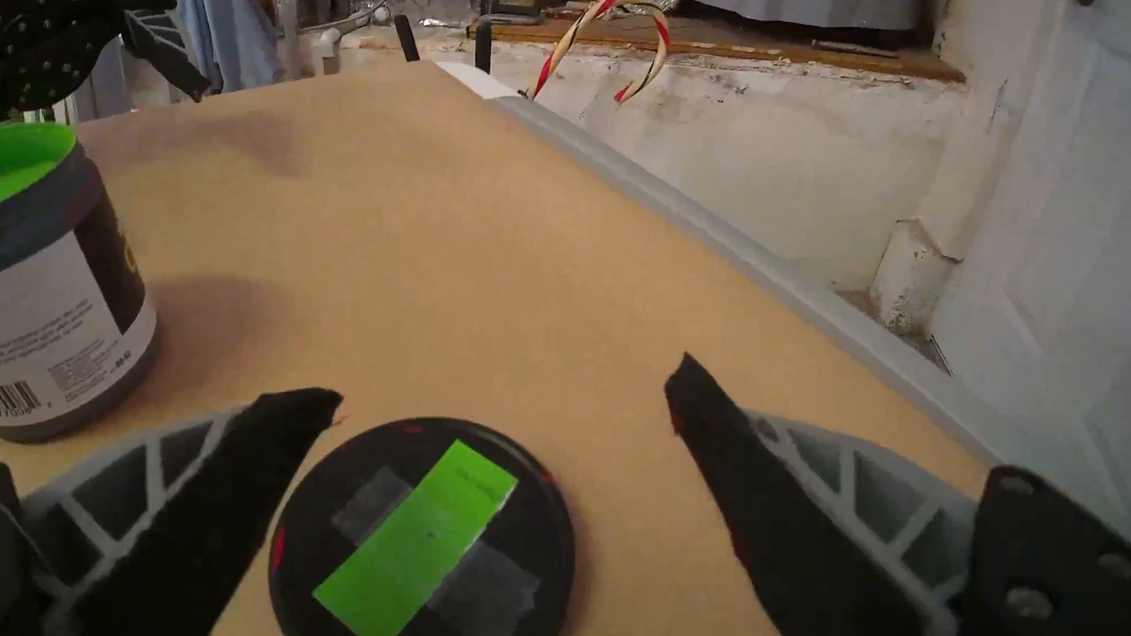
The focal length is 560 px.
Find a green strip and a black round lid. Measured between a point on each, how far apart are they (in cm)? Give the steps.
Green strip: pixel (400, 565), depth ≈ 12.1 cm
Black round lid: pixel (492, 620), depth ≈ 11.2 cm
Difference in the image plane ≈ 2.2 cm
Depth difference = 12.1 − 11.2 = 0.9 cm
Total distance = √(difference in the image plane² + depth difference²) = √(2.2² + 0.9²) = 2.4 cm
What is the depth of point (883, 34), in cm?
121.5
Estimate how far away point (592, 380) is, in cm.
17.9
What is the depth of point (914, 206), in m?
1.24
